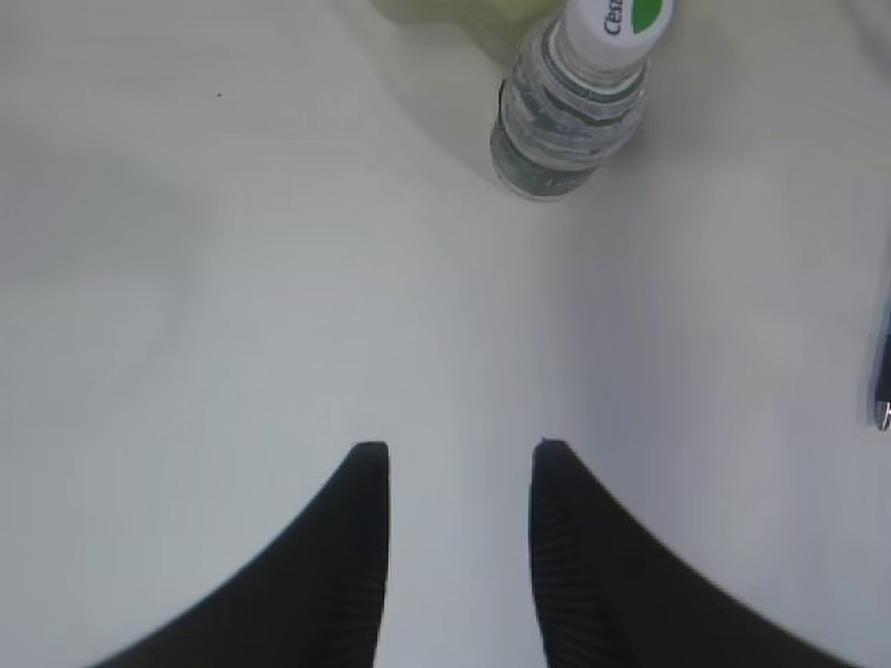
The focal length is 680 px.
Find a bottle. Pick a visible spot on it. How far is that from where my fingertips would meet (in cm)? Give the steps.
Where the fingertips would meet: at (461, 513), depth: about 12.0 cm
Bottle: at (571, 100), depth: about 25.9 cm
Forward = object depth - fingertip depth = 25.9 - 12.0 = 13.9 cm
Right of the fingertips: about 4.5 cm
Down from the fingertips: about -11.5 cm
Total distance = sqrt(forward^2 + right^2 + down^2) = sqrt(13.9^2 + 4.5^2 + (-11.5)^2) = 18.6 cm
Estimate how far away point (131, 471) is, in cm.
38.9
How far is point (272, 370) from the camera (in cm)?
39.0
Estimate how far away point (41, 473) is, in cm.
39.0
